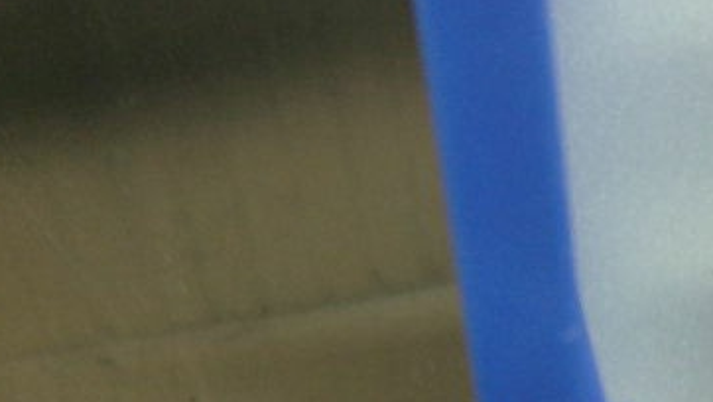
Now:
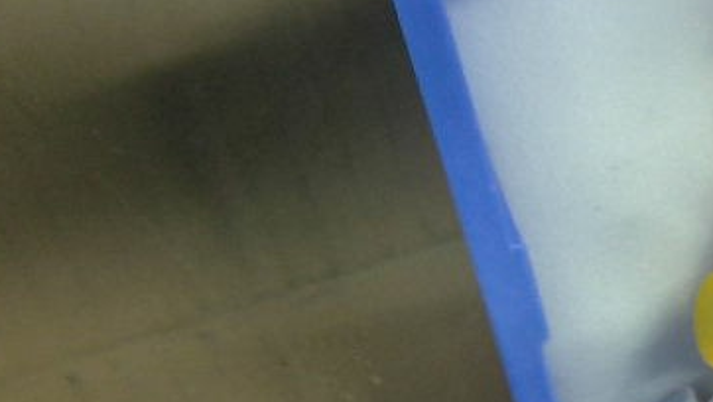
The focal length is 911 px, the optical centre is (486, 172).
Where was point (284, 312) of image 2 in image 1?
[202, 348]
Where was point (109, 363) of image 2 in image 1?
out of view
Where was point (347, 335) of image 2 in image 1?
[272, 381]
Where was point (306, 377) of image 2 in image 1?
out of view
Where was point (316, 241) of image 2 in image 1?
[248, 275]
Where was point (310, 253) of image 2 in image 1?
[240, 288]
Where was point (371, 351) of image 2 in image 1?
[297, 400]
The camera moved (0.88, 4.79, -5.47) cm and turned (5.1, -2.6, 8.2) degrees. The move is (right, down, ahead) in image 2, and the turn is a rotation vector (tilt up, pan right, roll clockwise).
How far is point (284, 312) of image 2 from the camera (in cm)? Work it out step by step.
Match in image 1: (202, 348)
Lens distortion: small
Corrected for the turn = (202, 348) rotated by (-5.1, 2.6, -8.2) degrees = (275, 467)
Parallax in y = 467 - 312 = 155 px
Pixels from centre = 467 - 172 = 295 px
Depth = (focal length * move down - pixels from centre * move ahead) / parallax = (911 * 4.79 - 295 * (-5.47)) / 155 = (4363.69 - (-1613.65)) / 155 = 5977.34 / 155 = 38.6 cm
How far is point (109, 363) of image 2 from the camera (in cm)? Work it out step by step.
Match in image 1: out of view, so can't triangulate
Depth ~ 38.3 cm
